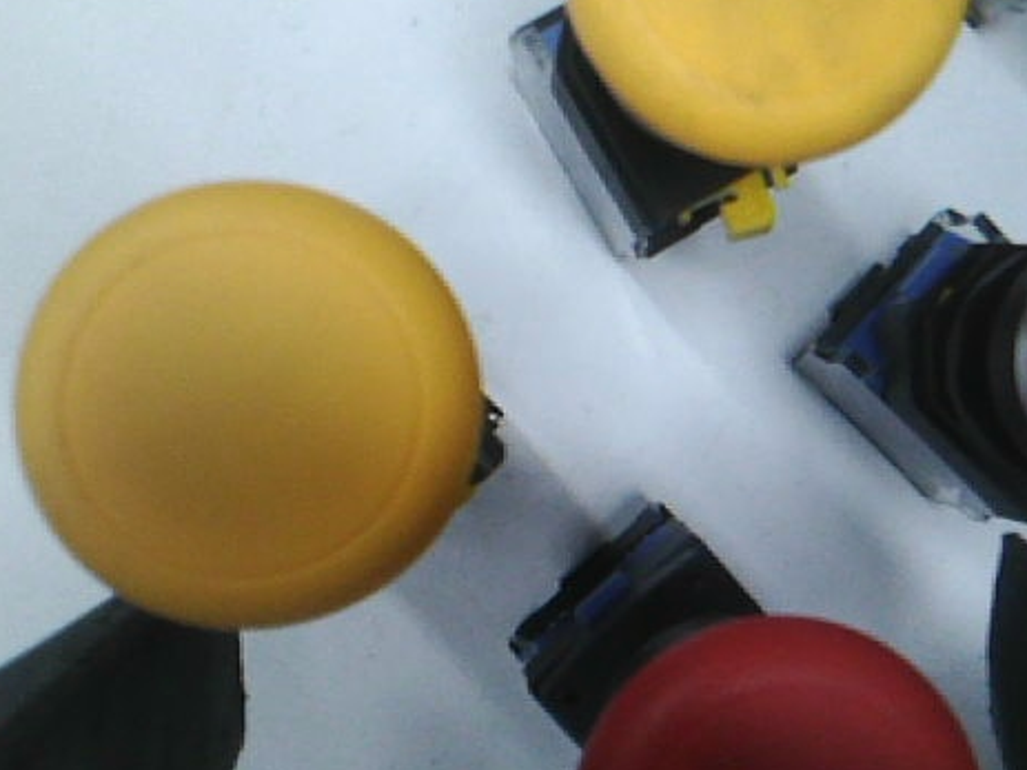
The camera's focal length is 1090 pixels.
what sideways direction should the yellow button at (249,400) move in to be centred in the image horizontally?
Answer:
right
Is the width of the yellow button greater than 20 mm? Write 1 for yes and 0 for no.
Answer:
1
